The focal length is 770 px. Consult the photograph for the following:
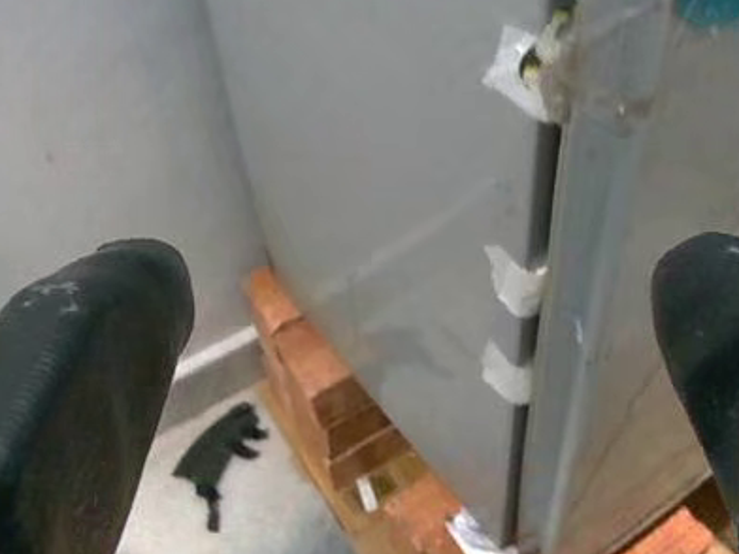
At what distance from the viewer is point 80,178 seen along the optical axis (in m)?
0.701

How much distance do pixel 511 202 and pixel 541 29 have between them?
9.5 cm

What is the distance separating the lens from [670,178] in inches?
11.95

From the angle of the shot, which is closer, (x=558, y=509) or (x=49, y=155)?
(x=558, y=509)

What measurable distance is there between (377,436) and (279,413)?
0.154 metres

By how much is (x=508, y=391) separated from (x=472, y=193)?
138mm

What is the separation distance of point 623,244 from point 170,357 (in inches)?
10.20

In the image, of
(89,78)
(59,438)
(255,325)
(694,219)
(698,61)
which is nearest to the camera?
(59,438)

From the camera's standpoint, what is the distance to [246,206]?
2.730 ft

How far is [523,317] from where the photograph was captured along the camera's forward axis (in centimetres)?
39.9

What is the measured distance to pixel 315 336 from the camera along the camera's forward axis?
790 mm

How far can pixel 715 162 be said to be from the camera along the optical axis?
317 millimetres

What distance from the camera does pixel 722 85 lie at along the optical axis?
0.924 ft

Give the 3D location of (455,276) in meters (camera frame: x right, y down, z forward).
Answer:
(0.049, -0.001, 0.444)

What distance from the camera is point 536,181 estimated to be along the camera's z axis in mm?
328

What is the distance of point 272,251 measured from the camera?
797 mm

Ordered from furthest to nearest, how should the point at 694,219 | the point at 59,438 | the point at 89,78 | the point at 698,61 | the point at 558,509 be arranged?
the point at 89,78 > the point at 558,509 > the point at 694,219 > the point at 698,61 > the point at 59,438

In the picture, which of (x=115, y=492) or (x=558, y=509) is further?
(x=558, y=509)

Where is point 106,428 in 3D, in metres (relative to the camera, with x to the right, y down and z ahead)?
(-0.025, 0.014, 0.074)

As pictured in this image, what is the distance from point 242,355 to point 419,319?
1.480 ft

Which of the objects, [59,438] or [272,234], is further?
[272,234]

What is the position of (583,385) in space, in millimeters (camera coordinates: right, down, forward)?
(109, 55, 394)

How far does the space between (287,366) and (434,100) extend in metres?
0.473
